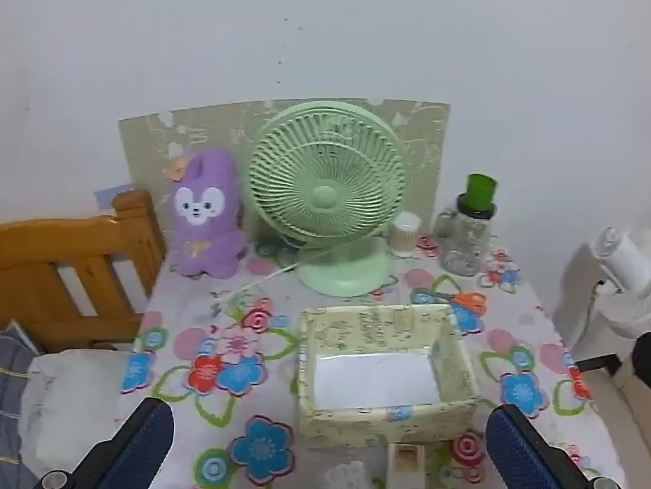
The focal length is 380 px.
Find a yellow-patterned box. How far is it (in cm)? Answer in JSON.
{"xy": [385, 375], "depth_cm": 51.0}
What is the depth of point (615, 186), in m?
0.717
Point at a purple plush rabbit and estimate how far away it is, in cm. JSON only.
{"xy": [208, 242], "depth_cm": 62.4}
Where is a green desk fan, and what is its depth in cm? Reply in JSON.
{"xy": [324, 167], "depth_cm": 43.7}
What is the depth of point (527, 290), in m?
0.649
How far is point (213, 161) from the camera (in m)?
0.604
